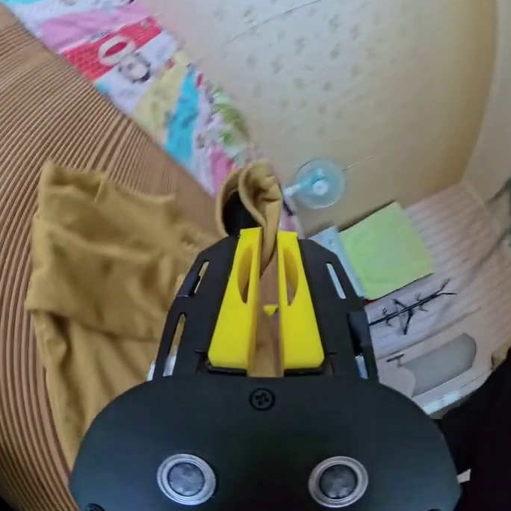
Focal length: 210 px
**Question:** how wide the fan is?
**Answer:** 0.39 meters.

